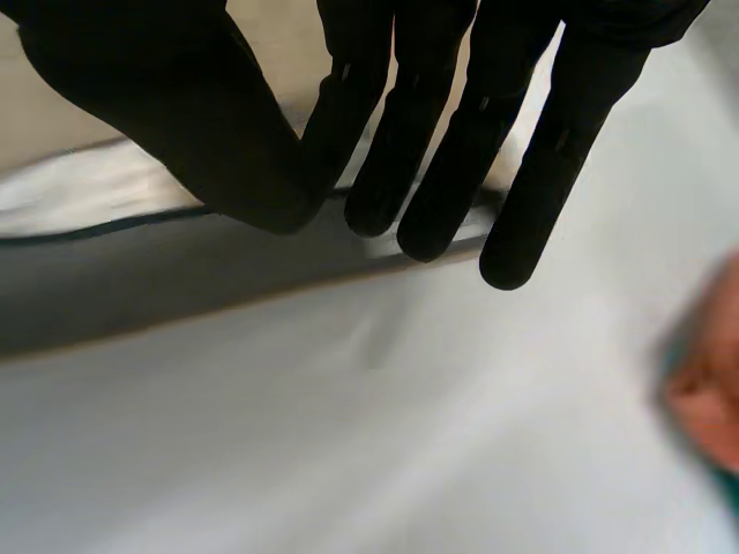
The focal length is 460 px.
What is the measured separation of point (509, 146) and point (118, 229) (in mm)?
238

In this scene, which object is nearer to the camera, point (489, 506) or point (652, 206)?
point (489, 506)

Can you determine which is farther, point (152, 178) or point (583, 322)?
point (583, 322)

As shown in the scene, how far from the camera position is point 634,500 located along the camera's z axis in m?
0.263

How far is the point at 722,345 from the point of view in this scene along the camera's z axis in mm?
274

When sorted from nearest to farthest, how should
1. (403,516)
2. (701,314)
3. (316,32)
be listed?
(403,516), (316,32), (701,314)

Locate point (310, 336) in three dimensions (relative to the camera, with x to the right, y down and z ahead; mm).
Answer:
(-25, 29, 207)

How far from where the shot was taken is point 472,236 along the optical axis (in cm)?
26.0

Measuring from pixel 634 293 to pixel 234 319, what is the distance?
27.1cm

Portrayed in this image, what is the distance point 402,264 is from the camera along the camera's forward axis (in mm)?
232

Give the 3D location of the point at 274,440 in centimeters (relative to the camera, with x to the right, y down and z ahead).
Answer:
(-3.8, 7.0, 19.1)

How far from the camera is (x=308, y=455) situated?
195 millimetres

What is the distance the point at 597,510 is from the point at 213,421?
0.703ft

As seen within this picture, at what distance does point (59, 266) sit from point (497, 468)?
0.720 feet

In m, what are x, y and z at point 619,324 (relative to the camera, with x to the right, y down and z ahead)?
(0.167, 0.034, 0.298)

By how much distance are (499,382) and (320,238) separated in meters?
0.122

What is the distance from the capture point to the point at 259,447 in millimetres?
188

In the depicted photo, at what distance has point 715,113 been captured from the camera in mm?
491

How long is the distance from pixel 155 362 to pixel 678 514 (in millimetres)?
309

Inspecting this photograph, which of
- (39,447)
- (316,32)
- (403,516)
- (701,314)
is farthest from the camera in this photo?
(701,314)

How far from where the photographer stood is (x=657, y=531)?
10.40 inches

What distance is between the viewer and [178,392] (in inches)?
7.17

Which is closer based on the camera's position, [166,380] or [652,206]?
[166,380]
